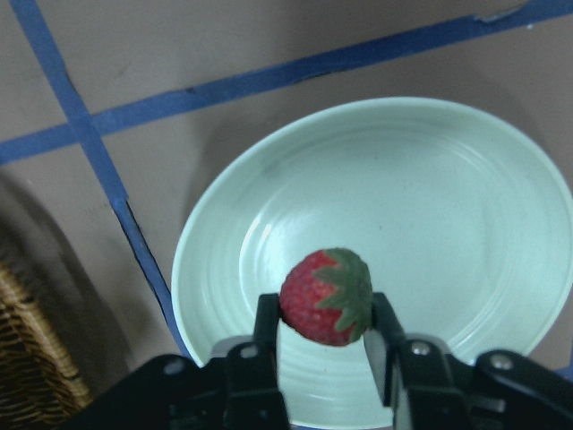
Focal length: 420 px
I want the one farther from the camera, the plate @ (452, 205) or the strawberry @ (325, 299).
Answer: The plate
